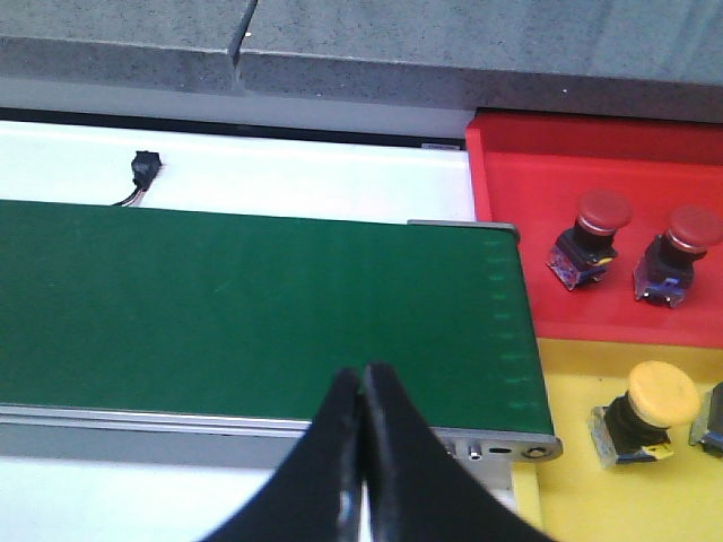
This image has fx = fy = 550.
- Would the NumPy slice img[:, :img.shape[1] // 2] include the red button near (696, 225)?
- no
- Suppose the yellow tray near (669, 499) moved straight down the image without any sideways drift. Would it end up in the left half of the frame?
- no
